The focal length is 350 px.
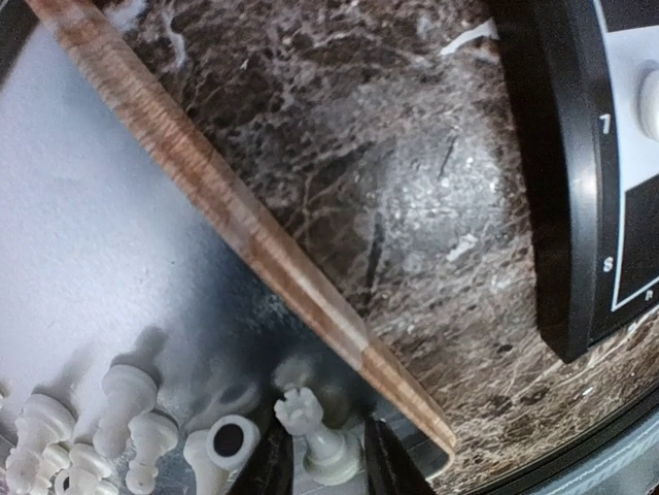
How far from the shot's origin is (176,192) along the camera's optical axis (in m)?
0.061

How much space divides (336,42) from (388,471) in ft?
0.281

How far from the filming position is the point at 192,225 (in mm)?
63

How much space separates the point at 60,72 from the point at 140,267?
4.3cm

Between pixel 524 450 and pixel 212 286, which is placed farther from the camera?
pixel 524 450

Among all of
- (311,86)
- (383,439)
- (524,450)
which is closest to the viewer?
(311,86)

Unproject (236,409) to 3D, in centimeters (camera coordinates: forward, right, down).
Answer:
(8.7, -2.3, 4.4)

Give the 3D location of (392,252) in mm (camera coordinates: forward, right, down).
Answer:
(73, 15, 1)

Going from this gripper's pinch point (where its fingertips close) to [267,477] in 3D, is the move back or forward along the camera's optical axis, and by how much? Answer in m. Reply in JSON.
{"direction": "back", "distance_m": 0.028}

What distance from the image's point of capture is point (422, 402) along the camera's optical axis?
8.5 centimetres

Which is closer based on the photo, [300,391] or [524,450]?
[300,391]

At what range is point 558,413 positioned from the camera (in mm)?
112

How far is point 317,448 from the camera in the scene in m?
0.083

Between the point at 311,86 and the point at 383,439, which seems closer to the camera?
the point at 311,86

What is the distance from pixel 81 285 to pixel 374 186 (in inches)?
2.67

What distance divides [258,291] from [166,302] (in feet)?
0.069

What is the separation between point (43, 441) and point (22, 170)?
3.46 inches

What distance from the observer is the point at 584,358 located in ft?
0.324

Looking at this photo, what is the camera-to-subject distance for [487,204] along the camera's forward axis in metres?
0.070

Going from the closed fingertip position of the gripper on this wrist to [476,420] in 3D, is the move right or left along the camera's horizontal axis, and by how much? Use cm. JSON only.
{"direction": "right", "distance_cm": 5.1}

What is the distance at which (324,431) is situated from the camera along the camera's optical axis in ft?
0.272

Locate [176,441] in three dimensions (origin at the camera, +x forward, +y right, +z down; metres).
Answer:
(0.090, -0.043, 0.058)

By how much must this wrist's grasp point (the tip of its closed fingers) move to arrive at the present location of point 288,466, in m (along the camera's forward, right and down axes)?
(-0.012, -0.011, 0.003)

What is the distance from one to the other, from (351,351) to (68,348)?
0.075m

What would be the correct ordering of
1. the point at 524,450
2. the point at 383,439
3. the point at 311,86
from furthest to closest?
the point at 524,450 → the point at 383,439 → the point at 311,86

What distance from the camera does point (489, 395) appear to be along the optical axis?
0.324 ft

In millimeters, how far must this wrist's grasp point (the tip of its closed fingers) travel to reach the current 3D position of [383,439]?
21
